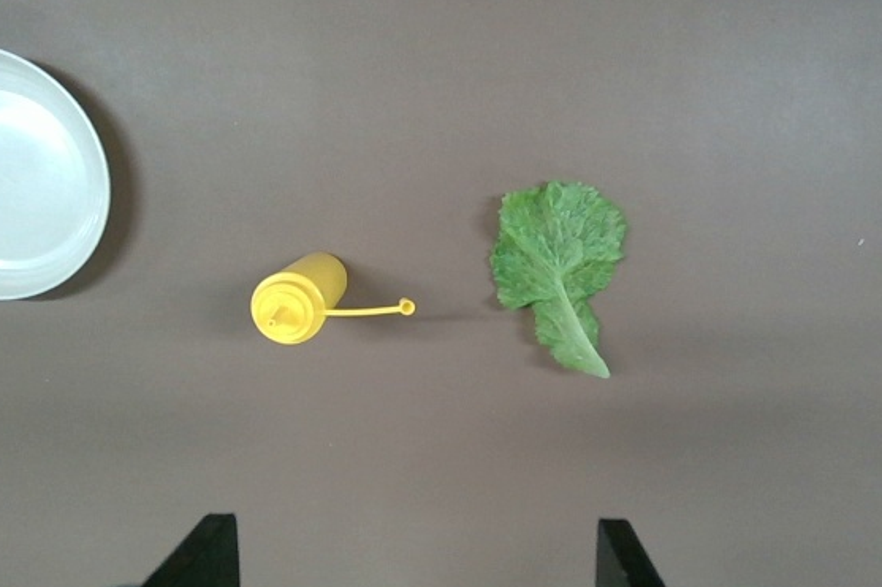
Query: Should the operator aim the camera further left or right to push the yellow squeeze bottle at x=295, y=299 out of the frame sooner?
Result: right
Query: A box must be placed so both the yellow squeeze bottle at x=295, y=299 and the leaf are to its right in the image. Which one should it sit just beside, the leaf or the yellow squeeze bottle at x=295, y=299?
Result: the yellow squeeze bottle
